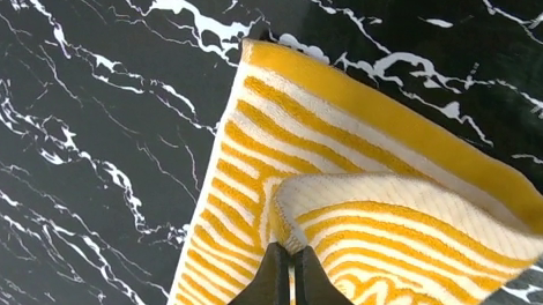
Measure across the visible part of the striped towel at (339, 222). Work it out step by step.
Actual size: about 19.3 cm
Edges: (204, 183), (517, 275)
Size in pixels = sqrt((517 - 204)^2 + (275 - 183)^2) = 326 px
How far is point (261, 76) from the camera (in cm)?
23.7
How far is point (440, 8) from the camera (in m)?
0.19
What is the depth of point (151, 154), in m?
0.32
